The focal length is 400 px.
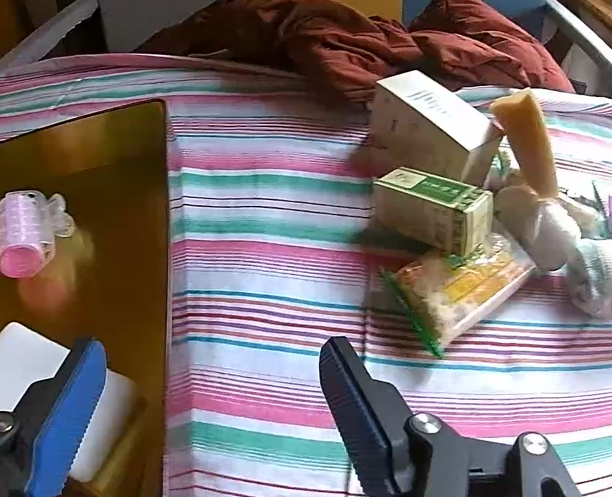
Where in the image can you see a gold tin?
[163,235]

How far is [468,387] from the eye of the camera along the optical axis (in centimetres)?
20.1

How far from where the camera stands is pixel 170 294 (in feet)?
0.547

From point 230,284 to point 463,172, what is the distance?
172 mm

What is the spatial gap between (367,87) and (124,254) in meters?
0.239

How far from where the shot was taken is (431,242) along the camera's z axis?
0.785 feet

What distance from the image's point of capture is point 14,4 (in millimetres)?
942

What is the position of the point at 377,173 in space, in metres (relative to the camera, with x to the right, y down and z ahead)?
(0.056, -0.056, 0.301)

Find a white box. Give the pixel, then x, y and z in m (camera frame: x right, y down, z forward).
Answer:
(431,124), at (0.091, -0.085, 0.266)

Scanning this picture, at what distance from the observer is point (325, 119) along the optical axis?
1.125 feet

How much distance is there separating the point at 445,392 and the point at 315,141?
0.214m

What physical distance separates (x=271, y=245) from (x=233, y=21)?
0.914 feet

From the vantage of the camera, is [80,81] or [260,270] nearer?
[260,270]

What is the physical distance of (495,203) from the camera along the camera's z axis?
0.887ft

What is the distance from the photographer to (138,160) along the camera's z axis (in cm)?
30.7

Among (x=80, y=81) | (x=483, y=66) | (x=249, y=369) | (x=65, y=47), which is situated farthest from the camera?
(x=65, y=47)

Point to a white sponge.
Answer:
(11,366)

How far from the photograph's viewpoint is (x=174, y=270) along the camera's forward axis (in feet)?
0.614

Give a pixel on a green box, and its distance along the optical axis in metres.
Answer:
[434,209], 0.226 metres

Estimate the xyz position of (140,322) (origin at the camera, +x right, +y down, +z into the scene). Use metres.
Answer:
(-0.095, 0.045, 0.219)

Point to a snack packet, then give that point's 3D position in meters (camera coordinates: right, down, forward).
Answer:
[460, 291], at (0.089, 0.024, 0.217)

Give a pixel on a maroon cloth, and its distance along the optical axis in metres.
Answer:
[352, 39], 0.340 metres
